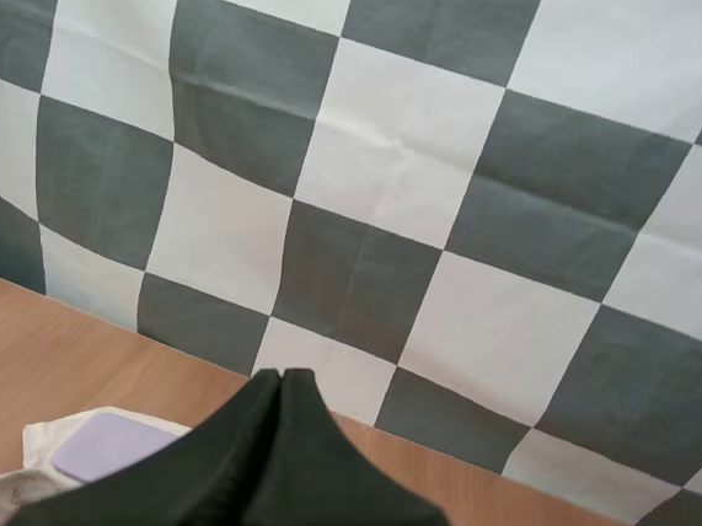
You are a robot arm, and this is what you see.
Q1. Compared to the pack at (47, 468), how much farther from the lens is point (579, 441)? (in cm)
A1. Roughly 20.4 centimeters farther from the camera.

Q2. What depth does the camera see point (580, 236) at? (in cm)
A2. It's roughly 44.0 centimeters from the lens.

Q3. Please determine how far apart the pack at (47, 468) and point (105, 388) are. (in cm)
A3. About 18.3 centimeters apart.

